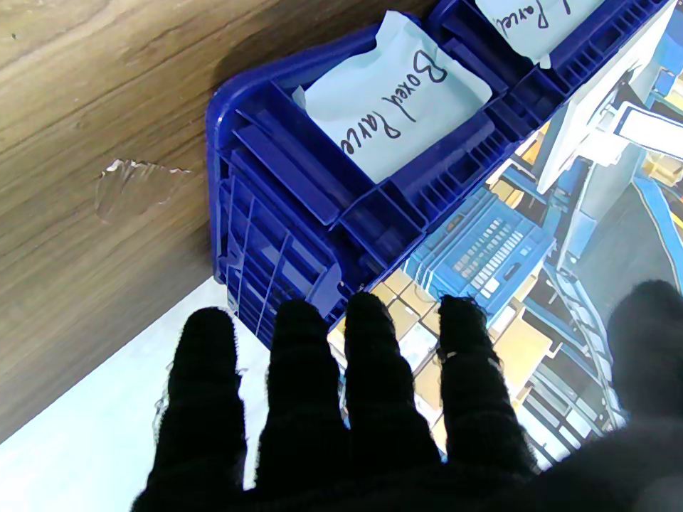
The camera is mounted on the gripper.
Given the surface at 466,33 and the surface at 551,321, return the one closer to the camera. the surface at 466,33
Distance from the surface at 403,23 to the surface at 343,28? roughly 0.045 m
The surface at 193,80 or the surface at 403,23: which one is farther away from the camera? the surface at 403,23
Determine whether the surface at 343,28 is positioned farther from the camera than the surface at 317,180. yes
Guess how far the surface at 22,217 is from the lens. roughly 0.205 m
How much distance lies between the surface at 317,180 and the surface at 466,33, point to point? roughly 0.221 m
